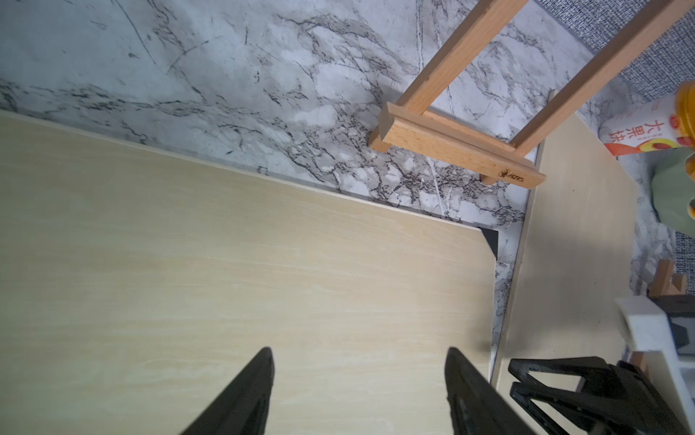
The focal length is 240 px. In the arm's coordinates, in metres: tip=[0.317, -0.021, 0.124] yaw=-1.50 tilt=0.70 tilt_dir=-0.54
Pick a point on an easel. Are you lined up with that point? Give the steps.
Easel: at (450, 146)
Going straight down, the gripper lands at: (294, 300)
Gap right in the picture ≈ 0.117 m
Gap up in the picture ≈ 0.117 m
Picture right, in the arm's axes = (cos(yaw), sin(yaw)) = (cos(-1.50), sin(-1.50)) = (0.071, -0.997)
Picture up, in the arm's axes = (-sin(yaw), cos(yaw)) = (0.997, 0.071)
Move = gap right * picture right + gap up * picture up = 0.117 * (0.071, -0.997) + 0.117 * (0.997, 0.071) = (0.125, -0.108) m
Goal = tip + move = (0.317, -0.021) + (0.125, -0.108) = (0.442, -0.129) m
Length of the move = sqrt(0.125^2 + (-0.108)^2) = 0.165 m
Lined up (within 0.02 m)? 0.165 >= 0.02, so no
